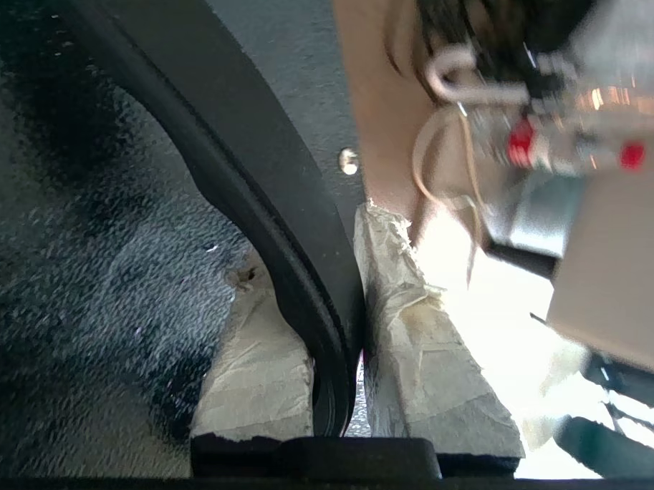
Order point 395,149 and point 570,64 by distance to the camera: which is closest?

Point 570,64.

Give the 3D distance separating point 552,25 and point 592,239. Measure in centimeters.

About 33.6 cm.

Looking from the camera, how much further away is point 592,239 than point 590,75 (centimeters)?

About 20.5 cm.

Now find how far point 395,149 is from point 563,49. Measure in centimeters.

About 21.3 cm.

Can you tell how far point 526,105 is from the camera (centimeters)?

About 55.4 cm.

